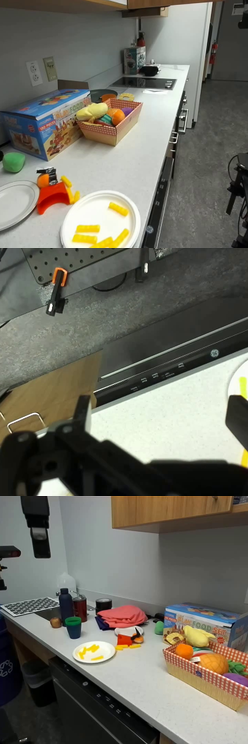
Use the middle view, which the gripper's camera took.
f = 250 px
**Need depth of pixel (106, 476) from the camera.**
about 3.3 inches

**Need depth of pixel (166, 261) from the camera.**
about 47.9 inches

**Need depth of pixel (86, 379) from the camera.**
about 36.2 inches

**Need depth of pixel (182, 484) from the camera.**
about 3.3 inches

